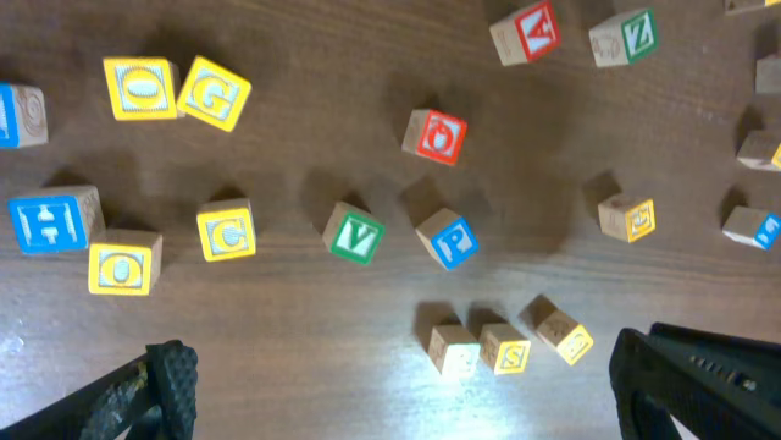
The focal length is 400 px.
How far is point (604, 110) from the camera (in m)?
0.338
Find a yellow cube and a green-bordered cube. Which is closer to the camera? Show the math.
Yellow cube: at (215, 91), depth ~ 21.8 cm
Green-bordered cube: at (354, 232), depth ~ 26.5 cm
Depths: 21.8 < 26.5
Closer: yellow cube
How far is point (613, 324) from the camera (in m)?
0.409
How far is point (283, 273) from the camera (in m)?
0.288
